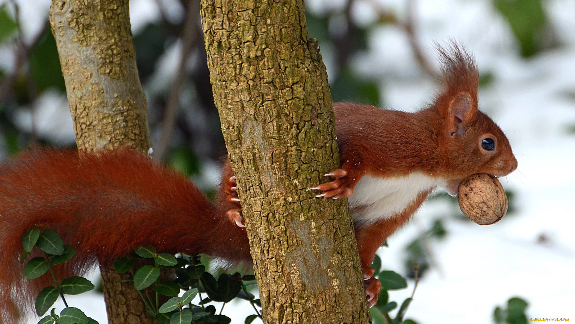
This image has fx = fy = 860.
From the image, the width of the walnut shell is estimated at 3 cm.
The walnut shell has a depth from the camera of 61 cm.
